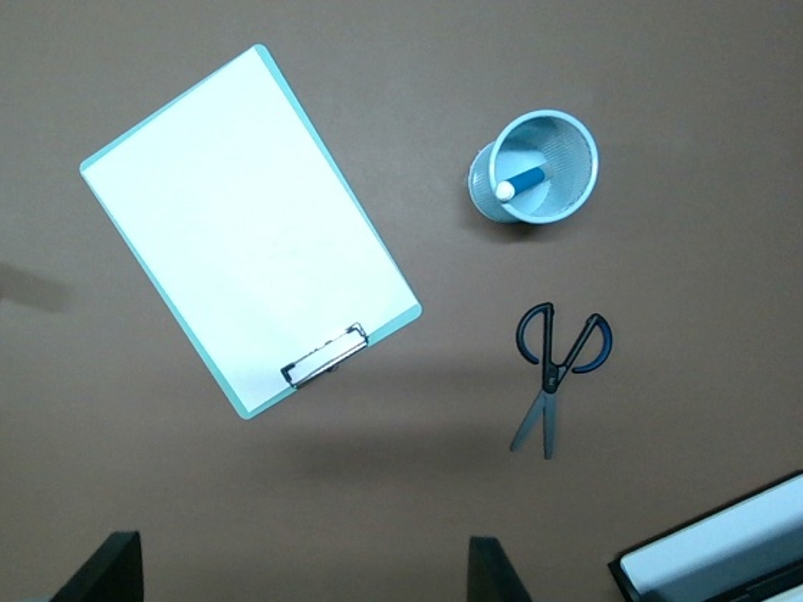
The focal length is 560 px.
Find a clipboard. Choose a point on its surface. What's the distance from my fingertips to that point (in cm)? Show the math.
Where the fingertips would meet: at (310, 549), depth ≈ 16.4 cm
Clipboard: at (223, 190), depth ≈ 55.5 cm
Ahead = object depth - fingertip depth = 55.5 - 16.4 = 39.1 cm
Right of the fingertips ≈ -11.2 cm
Down from the fingertips ≈ -21.7 cm
Total distance = √(ahead² + right² + down²) = √(39.1² + (-11.2)² + (-21.7)²) = 46.1 cm
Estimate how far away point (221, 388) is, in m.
0.59
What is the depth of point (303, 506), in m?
0.60
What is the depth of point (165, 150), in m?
0.55
